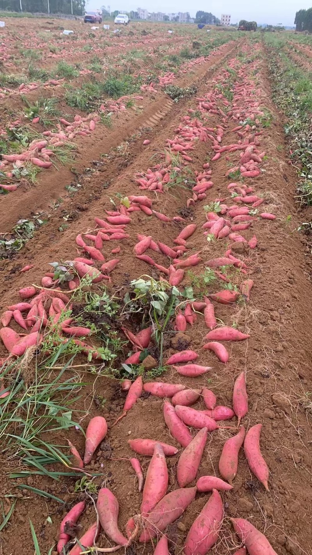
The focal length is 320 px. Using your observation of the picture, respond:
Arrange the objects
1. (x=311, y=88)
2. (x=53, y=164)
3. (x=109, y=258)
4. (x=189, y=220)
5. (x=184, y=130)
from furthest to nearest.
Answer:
1. (x=311, y=88)
2. (x=184, y=130)
3. (x=53, y=164)
4. (x=189, y=220)
5. (x=109, y=258)

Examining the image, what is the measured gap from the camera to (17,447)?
217 cm

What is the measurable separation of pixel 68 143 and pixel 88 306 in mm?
5040

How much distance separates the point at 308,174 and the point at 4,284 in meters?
5.70

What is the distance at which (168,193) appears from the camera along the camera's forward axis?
5543 mm

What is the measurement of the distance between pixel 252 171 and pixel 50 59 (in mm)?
14107

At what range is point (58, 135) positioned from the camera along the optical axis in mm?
6977

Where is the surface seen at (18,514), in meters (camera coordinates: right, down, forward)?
(-0.86, 1.49, 1.99)

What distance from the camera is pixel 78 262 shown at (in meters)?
3.45

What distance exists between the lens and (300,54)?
2288cm

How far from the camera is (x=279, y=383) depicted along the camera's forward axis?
2.57m

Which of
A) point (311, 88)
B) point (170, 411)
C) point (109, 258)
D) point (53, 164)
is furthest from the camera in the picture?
point (311, 88)

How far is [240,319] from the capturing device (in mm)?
3102

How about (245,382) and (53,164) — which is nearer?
(245,382)

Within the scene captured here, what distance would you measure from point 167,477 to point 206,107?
33.0 feet

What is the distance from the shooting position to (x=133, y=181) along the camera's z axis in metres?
5.69

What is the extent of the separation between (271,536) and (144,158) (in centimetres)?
644

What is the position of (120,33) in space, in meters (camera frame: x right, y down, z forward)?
(-3.14, -21.45, 27.94)

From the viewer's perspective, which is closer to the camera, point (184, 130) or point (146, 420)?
point (146, 420)

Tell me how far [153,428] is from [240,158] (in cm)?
584

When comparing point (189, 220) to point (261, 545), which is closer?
point (261, 545)

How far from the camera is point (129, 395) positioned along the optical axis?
2.62 meters

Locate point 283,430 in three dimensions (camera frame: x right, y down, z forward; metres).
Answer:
(0.92, 1.10, 2.28)
